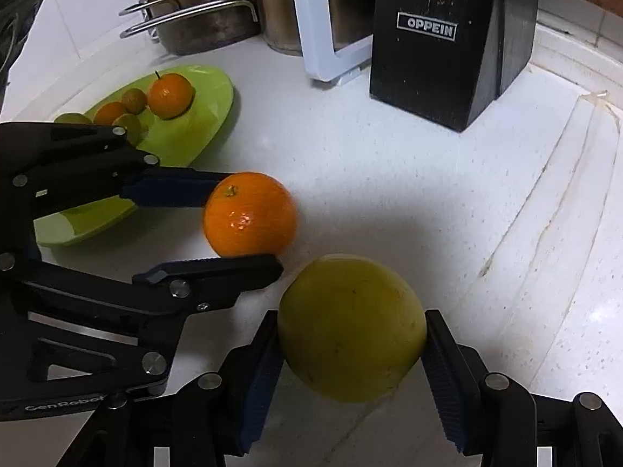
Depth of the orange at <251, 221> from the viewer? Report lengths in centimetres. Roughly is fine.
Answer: ~12 cm
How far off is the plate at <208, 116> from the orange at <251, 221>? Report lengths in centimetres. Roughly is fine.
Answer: ~14 cm
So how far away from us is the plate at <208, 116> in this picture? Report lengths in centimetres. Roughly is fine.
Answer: ~22 cm
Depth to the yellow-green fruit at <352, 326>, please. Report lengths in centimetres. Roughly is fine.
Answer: ~9 cm
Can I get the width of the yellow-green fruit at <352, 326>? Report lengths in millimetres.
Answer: ~45 mm
